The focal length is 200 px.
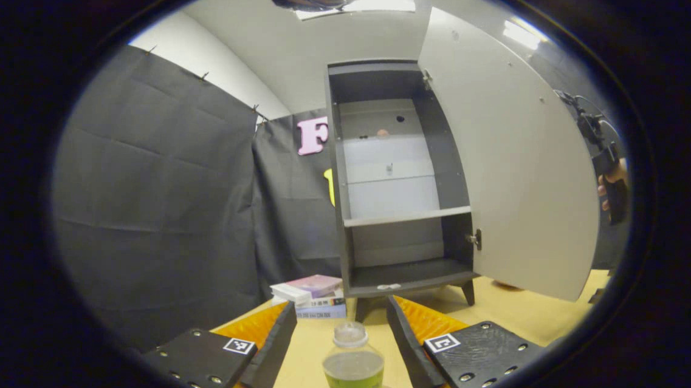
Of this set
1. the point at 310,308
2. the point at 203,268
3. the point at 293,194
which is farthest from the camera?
the point at 293,194

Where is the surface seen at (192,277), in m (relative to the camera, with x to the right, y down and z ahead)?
(-0.719, 0.451, 0.628)

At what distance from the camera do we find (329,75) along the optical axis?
0.597 meters

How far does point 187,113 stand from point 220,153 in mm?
382

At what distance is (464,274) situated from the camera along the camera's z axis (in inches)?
16.89

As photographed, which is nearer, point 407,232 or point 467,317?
point 467,317

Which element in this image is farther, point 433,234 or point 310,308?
point 433,234

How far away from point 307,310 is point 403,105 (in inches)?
41.92

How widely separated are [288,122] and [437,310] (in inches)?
62.63

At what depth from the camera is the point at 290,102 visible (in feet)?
9.070

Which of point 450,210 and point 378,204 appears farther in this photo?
point 378,204

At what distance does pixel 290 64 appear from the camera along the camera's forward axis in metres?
1.902

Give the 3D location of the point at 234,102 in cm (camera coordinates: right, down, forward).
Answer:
(-82.7, -79.8, 114.8)

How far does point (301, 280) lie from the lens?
2.308 feet

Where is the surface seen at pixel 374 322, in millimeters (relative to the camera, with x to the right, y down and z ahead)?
(93, 435, 462)

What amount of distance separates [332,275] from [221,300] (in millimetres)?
641

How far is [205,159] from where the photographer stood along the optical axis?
2.860 feet

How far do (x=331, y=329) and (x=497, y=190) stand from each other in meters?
0.598

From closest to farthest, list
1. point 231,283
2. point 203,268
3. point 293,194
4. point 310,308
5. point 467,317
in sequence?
point 467,317 < point 310,308 < point 203,268 < point 231,283 < point 293,194

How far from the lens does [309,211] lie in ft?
3.638

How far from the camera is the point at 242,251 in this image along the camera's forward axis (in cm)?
96.0

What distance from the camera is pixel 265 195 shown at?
115.2 cm

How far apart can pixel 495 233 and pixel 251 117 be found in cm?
170.2
